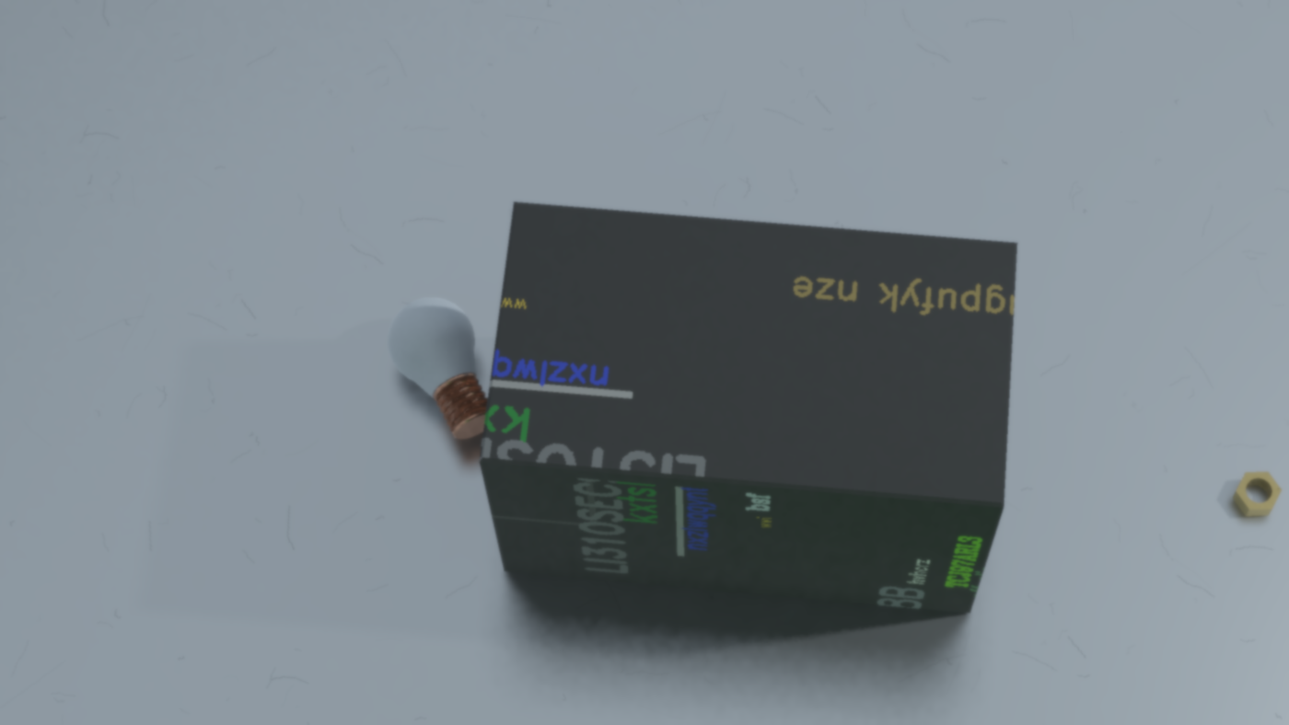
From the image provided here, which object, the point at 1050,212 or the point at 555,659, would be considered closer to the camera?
the point at 555,659

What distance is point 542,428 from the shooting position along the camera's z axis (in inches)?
22.33

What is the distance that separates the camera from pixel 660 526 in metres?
0.593

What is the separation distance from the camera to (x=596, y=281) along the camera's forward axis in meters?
0.580

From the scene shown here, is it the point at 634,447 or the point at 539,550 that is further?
the point at 539,550

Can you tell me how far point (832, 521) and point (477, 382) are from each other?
110 mm

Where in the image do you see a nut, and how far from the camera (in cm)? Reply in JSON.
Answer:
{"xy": [1266, 485], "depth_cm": 63.8}

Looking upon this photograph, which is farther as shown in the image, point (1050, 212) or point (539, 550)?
point (1050, 212)

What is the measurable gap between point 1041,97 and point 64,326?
25.7 centimetres

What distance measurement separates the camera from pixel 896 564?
1.972ft

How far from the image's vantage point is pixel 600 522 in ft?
1.950

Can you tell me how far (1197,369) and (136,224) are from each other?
0.271m

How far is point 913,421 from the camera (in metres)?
0.566

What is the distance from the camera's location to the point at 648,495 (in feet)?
1.884

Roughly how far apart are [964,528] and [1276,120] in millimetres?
172

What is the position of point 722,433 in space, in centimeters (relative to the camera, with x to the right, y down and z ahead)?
(1.7, 1.5, 56.6)

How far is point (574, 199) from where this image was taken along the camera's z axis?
2.213ft

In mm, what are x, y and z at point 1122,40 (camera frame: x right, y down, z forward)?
(125, -84, 689)
